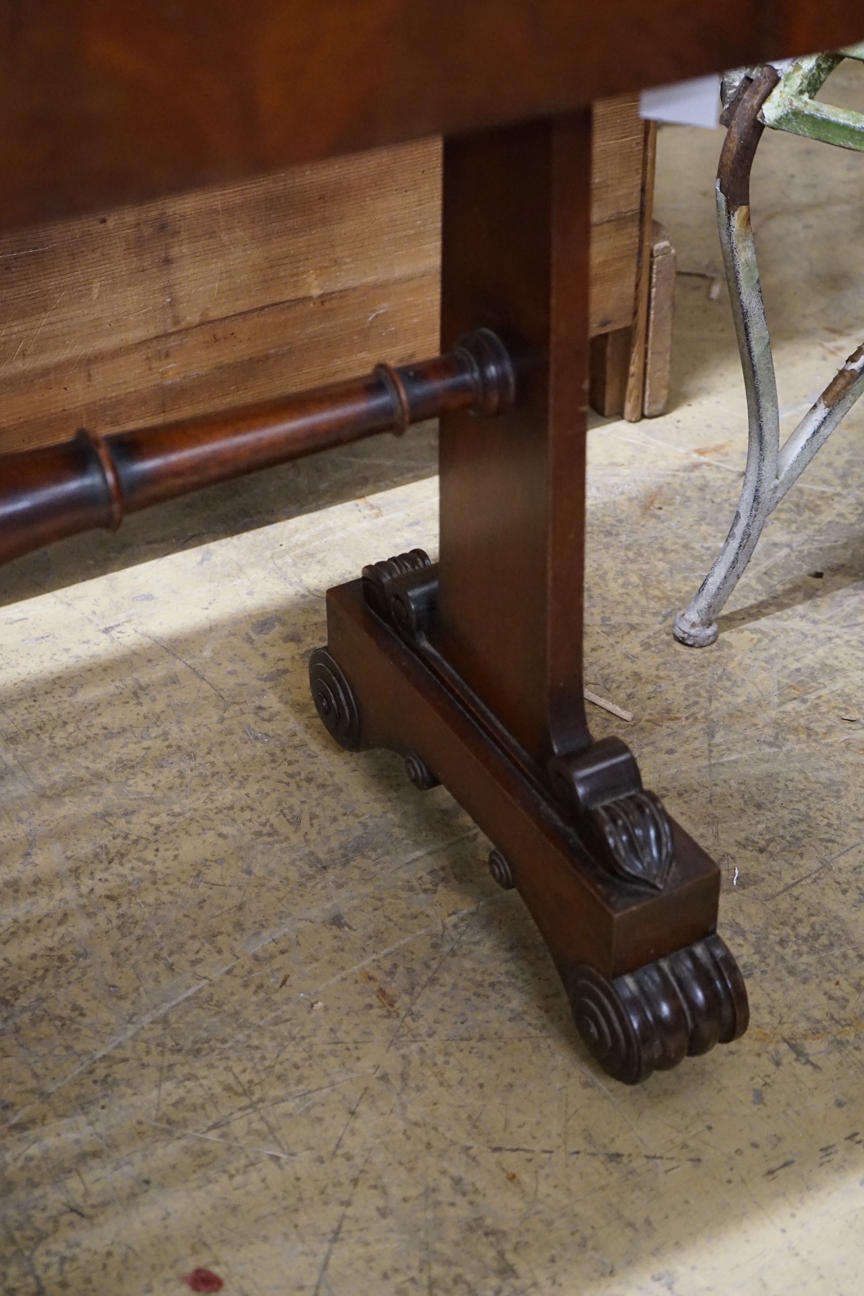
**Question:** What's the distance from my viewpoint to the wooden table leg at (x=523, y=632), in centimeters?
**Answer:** 144 centimeters

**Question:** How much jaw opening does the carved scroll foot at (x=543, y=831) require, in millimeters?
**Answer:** 114 millimeters

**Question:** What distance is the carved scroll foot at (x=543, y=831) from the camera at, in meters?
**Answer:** 1.41 meters

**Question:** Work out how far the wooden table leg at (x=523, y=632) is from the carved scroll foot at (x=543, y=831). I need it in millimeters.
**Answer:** 128 millimeters

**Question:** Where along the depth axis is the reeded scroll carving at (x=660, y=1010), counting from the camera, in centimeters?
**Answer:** 137 centimeters

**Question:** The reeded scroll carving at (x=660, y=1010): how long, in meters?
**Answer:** 0.11 meters

